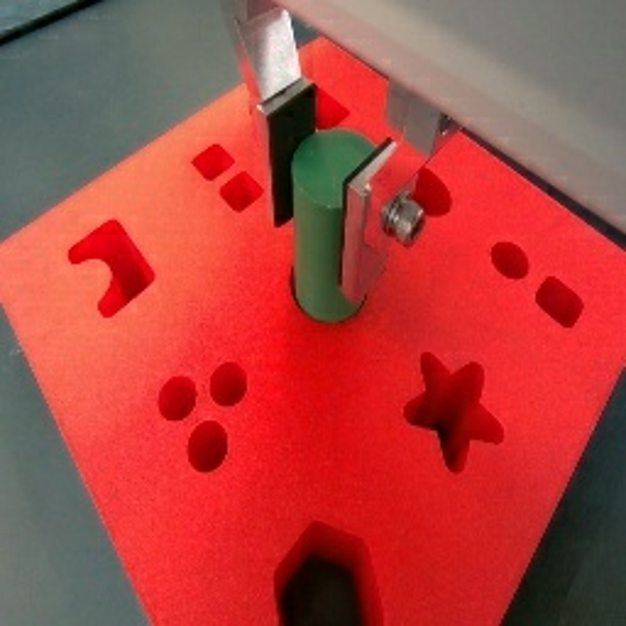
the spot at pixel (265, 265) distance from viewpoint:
17.8 centimeters
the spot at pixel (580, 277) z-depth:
17.8 centimeters
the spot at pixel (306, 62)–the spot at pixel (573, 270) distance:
18.4 centimeters
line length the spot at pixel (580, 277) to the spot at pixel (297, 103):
14.7 centimeters
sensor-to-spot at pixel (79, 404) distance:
14.7 centimeters
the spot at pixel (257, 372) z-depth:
15.4 centimeters
